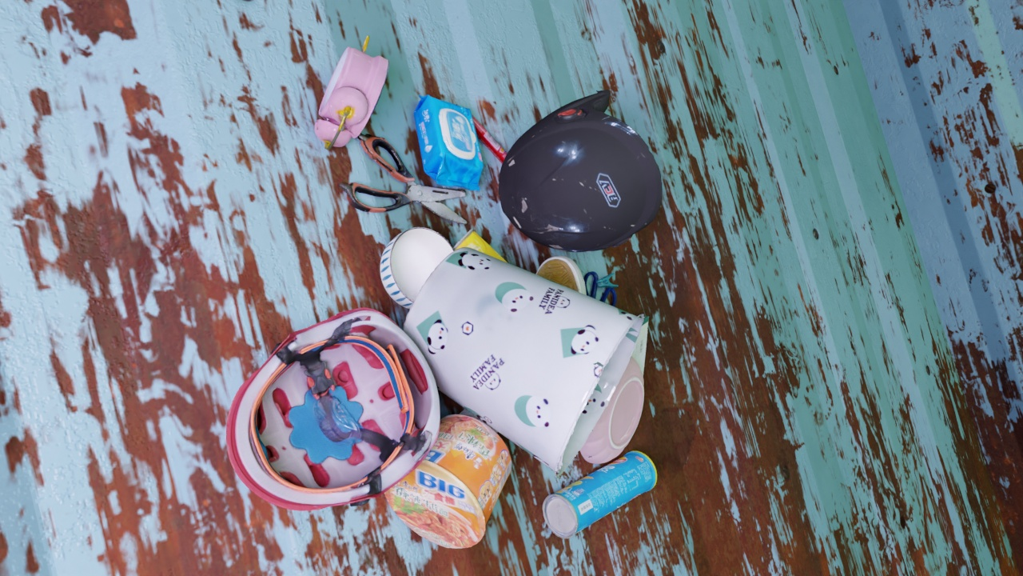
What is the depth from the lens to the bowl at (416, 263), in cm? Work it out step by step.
Edges: (438, 232), (389, 295)
True size across the line of sight ≈ 11.2 cm
Size in the image = √((438 - 389)² + (295 - 232)²) = 80 px
Focal length ≈ 730 px
Depth = focal length × true size / size in the image = 730 × 11.2 / 80 = 102.2 cm
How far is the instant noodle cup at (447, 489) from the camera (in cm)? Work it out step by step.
Edges: (496, 432), (417, 534)
True size across the line of sight ≈ 16.9 cm
Size in the image = √((496 - 417)² + (534 - 432)²) = 129 px
Depth = focal length × true size / size in the image = 730 × 16.9 / 129 = 95.6 cm
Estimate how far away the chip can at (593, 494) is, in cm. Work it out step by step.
Edges: (546, 523), (653, 463)
True size across the line of sight ≈ 19.7 cm
Size in the image = √((653 - 546)² + (523 - 463)²) = 123 px
Depth = focal length × true size / size in the image = 730 × 19.7 / 123 = 116.9 cm
